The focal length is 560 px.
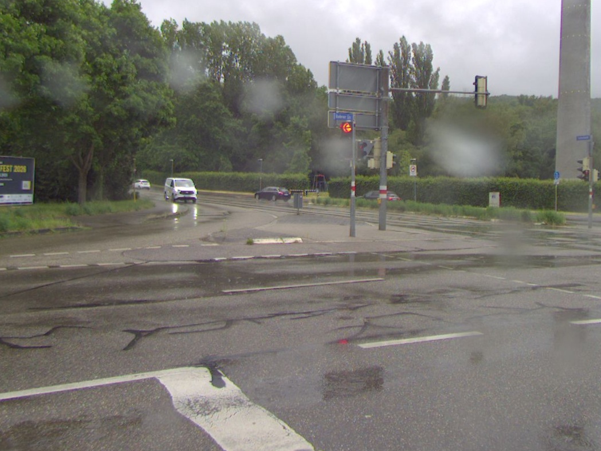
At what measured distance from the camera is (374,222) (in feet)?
74.6

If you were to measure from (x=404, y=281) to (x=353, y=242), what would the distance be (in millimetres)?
6202

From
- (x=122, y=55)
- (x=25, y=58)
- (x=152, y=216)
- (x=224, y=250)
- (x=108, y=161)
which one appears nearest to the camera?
(x=224, y=250)

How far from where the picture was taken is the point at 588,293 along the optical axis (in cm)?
850

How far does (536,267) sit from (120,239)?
9.68 meters

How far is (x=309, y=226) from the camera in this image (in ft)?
65.1

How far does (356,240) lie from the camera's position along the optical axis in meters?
15.9

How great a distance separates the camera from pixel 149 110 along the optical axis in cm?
2995

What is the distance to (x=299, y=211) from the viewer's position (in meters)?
26.9

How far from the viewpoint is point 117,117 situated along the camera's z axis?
2795 cm

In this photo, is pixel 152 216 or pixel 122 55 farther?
pixel 122 55

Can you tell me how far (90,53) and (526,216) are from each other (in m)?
25.7

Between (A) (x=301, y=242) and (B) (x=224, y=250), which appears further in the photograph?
(A) (x=301, y=242)

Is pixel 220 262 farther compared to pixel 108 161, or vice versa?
pixel 108 161

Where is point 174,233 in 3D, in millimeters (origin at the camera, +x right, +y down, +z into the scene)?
(-3608, 209, 16043)

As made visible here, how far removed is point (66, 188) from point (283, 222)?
26060 mm

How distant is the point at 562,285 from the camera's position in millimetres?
8972

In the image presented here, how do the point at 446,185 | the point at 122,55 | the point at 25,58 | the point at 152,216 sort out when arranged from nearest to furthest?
the point at 25,58, the point at 152,216, the point at 122,55, the point at 446,185

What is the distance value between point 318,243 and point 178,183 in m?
34.8

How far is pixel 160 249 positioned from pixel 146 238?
2357 millimetres

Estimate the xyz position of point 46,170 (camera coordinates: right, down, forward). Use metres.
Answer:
(-18.59, -3.87, 40.43)

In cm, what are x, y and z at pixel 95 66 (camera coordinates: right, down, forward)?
(-1020, -760, 2732)

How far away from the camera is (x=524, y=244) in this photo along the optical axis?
15.7 m
